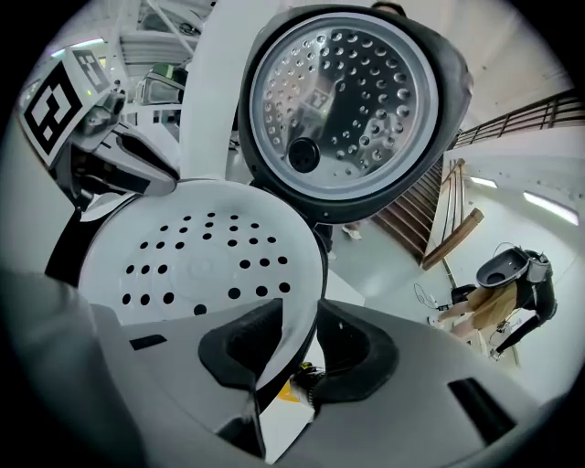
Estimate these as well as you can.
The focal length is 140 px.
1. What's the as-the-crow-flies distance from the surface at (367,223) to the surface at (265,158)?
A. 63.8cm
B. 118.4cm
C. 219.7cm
C. 219.7cm
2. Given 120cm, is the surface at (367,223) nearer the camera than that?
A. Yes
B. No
B. No
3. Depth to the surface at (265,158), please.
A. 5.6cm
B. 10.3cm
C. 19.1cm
C. 19.1cm
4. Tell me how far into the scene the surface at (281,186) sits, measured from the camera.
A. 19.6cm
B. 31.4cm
A. 19.6cm
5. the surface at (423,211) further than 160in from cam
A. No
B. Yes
A. No
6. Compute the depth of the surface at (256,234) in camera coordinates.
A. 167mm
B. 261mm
A. 167mm
